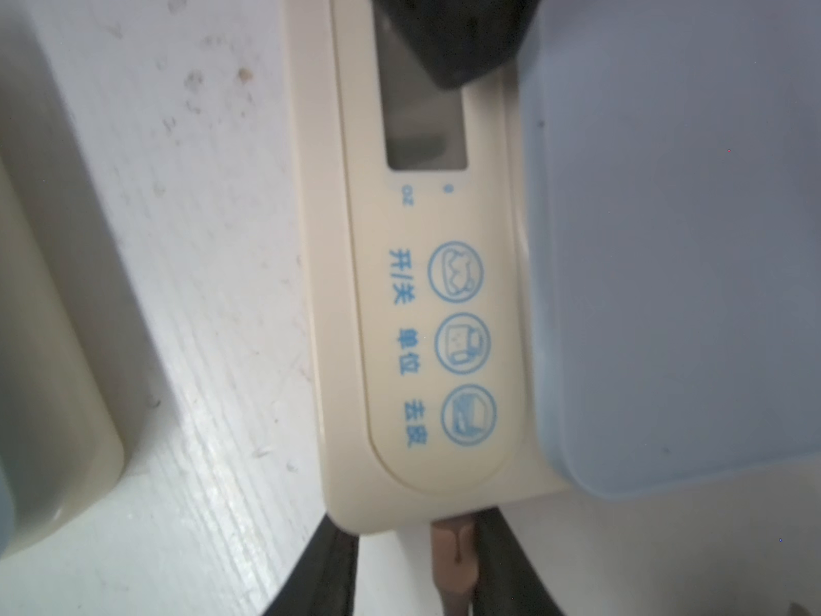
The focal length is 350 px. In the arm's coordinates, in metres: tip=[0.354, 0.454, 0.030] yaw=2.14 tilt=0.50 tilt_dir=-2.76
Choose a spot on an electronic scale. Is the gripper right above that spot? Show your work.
Electronic scale: at (446, 346)
Where the gripper would land: (410, 503)
Offset right in the image: about 0.005 m
Offset up in the image: about 0.042 m
Image right, in the arm's axes = (cos(yaw), sin(yaw)) = (cos(2.14), sin(2.14)) = (-0.539, 0.842)
Image up, in the arm's axes = (-sin(yaw), cos(yaw)) = (-0.842, -0.539)
Move = offset right * image right + offset up * image up = 0.005 * (-0.539, 0.842) + 0.042 * (-0.842, -0.539) = (-0.038, -0.018) m
Target = tip + move = (0.354, 0.454) + (-0.038, -0.018) = (0.316, 0.436) m
Length of the move = sqrt((-0.038)^2 + (-0.018)^2) = 0.042 m
Lined up (within 0.02 m)? 0.042 >= 0.02, so no
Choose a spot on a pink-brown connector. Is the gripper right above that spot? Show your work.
Pink-brown connector: at (454, 555)
Where the gripper would land: (410, 503)
Offset right in the image: about 0.008 m
Offset up in the image: about -0.002 m
Image right, in the arm's axes = (cos(yaw), sin(yaw)) = (cos(2.14), sin(2.14)) = (-0.539, 0.842)
Image up, in the arm's axes = (-sin(yaw), cos(yaw)) = (-0.842, -0.539)
Move = offset right * image right + offset up * image up = 0.008 * (-0.539, 0.842) + (-0.002) * (-0.842, -0.539) = (-0.003, 0.008) m
Target = tip + move = (0.354, 0.454) + (-0.003, 0.008) = (0.351, 0.462) m
Length of the move = sqrt((-0.003)^2 + 0.008^2) = 0.009 m
Lined up (within 0.02 m)? 0.009 < 0.02, so yes
